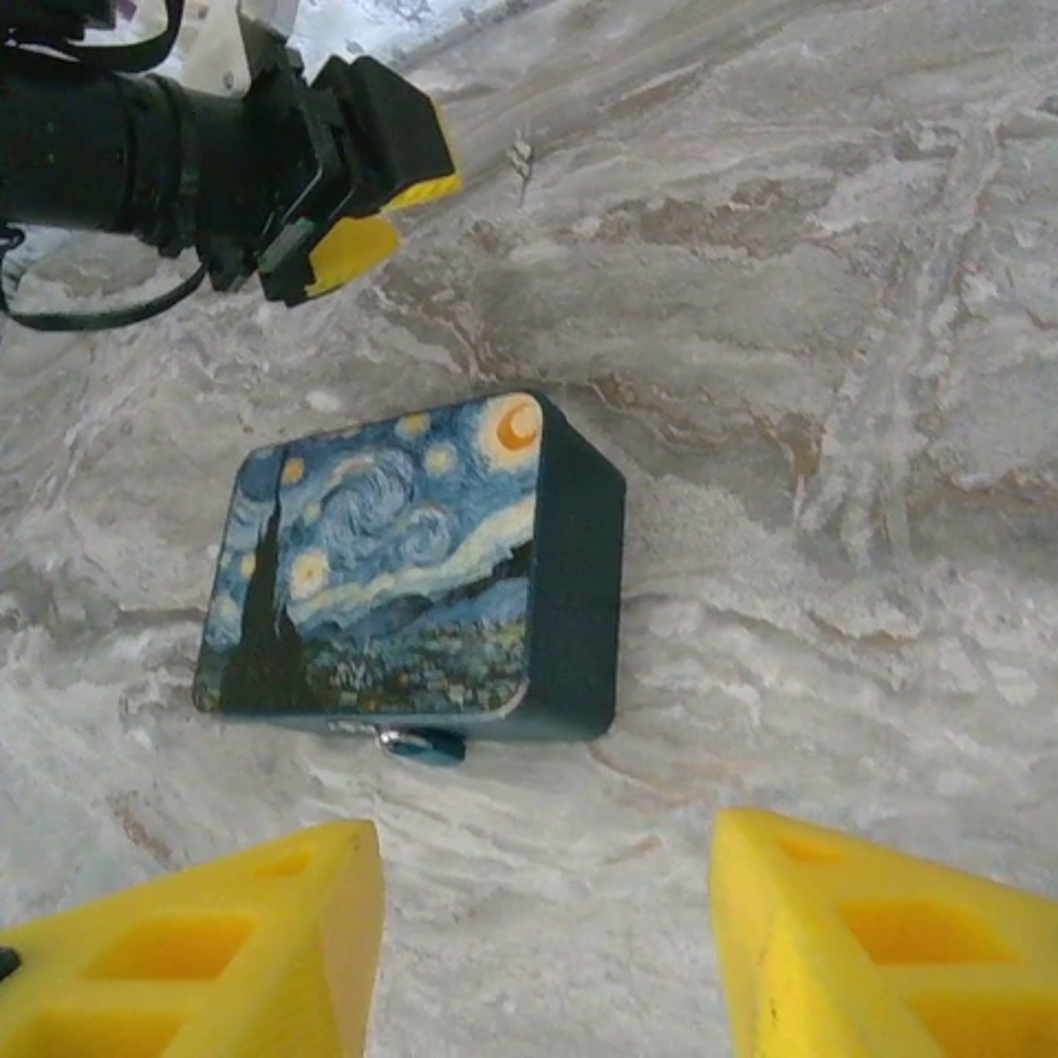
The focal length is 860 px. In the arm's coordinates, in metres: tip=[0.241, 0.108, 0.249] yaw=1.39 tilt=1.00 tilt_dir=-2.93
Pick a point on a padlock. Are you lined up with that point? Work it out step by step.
Padlock: pixel (419, 743)
Spot straight below the gripper: (919, 905)
Offset right in the picture ≈ -0.180 m
Offset up in the picture ≈ 0.068 m
Picture right, in the arm's axes = (cos(yaw), sin(yaw)) = (cos(1.39), sin(1.39)) = (0.180, 0.984)
Picture up, in the arm's axes = (-sin(yaw), cos(yaw)) = (-0.984, 0.180)
Move = offset right × picture right + offset up × picture up = -0.180 × (0.180, 0.984) + 0.068 × (-0.984, 0.180) = (-0.099, -0.165) m
Goal = tip + move = (0.241, 0.108) + (-0.099, -0.165) = (0.142, -0.057) m
Length of the move = √((-0.099)² + (-0.165)²) = 0.192 m
Lined up (within 0.02 m)? 0.192 ≥ 0.02, so no
